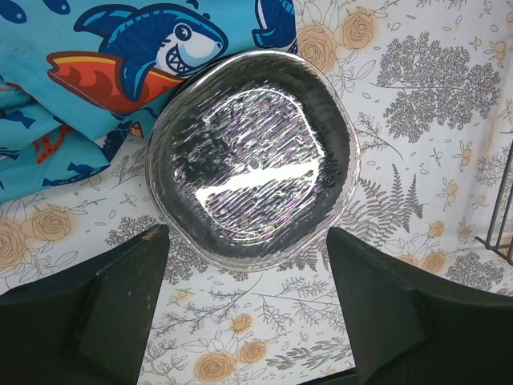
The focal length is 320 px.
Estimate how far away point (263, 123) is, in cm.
22.2
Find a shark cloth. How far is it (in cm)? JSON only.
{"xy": [80, 88], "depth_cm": 15.8}
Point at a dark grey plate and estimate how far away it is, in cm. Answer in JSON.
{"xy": [252, 156], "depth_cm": 22.9}
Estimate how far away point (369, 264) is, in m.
0.10
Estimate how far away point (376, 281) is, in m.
0.09
